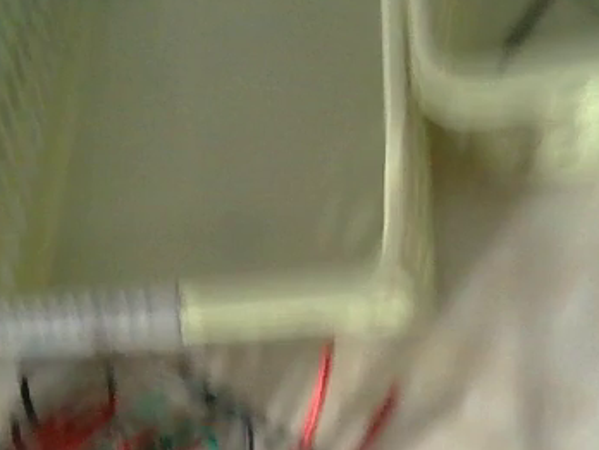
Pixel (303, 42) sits 31.0 centimetres from the camera.
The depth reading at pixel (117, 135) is 33.9 centimetres.
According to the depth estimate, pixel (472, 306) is 23.9 centimetres from the camera.
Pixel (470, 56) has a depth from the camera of 27.1 centimetres.
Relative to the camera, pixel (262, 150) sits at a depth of 29.8 centimetres.
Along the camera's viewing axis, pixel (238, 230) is 28.9 centimetres out.
